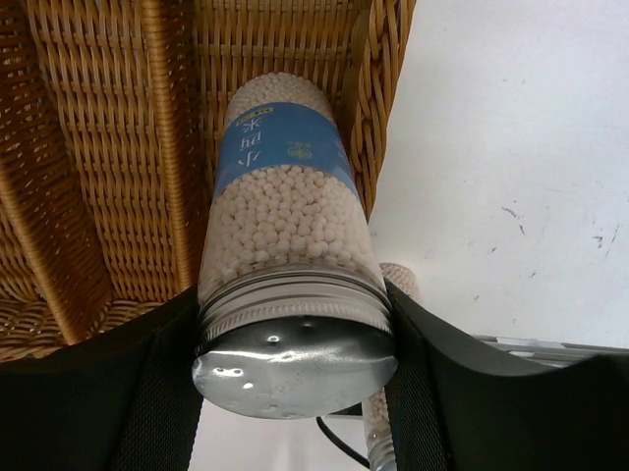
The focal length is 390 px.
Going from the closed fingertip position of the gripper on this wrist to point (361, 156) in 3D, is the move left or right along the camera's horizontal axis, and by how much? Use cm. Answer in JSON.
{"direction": "right", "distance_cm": 3.0}

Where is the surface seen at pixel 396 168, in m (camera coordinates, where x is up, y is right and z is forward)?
(0.050, 0.056, 0.261)

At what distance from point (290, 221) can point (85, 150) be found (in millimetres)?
192

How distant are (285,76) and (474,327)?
0.29m

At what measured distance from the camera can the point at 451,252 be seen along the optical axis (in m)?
0.31

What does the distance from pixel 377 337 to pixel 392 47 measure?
123mm

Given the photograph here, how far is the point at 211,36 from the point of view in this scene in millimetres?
204

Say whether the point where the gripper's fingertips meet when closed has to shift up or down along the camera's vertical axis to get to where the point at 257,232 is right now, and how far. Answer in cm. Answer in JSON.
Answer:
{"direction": "up", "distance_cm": 1.9}

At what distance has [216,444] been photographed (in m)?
0.50

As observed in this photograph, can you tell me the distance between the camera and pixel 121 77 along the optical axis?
0.702 ft

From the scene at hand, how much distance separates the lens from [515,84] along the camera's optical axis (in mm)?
229

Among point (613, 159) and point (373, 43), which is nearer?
point (373, 43)

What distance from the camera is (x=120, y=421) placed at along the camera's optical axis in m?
0.07

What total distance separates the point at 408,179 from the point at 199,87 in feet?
0.48

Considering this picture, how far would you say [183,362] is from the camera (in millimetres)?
106

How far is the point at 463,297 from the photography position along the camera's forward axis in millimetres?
342

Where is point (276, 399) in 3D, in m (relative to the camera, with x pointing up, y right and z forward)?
(-0.043, -0.010, 0.104)

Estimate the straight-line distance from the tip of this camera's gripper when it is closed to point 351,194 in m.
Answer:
0.04

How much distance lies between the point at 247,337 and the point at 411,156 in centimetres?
20.2

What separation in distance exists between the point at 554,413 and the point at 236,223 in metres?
0.09

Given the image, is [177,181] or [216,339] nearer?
[216,339]

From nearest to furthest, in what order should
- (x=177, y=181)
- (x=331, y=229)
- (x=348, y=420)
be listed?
(x=331, y=229), (x=177, y=181), (x=348, y=420)

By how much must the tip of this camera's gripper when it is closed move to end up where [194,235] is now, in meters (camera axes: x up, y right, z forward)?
(0.020, -0.067, 0.084)

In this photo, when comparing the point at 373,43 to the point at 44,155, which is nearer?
the point at 373,43

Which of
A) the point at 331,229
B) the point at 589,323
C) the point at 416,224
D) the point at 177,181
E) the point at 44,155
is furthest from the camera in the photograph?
the point at 589,323

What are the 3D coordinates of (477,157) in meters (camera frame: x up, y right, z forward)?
(0.057, 0.109, 0.258)

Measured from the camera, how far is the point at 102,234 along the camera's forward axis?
281 mm
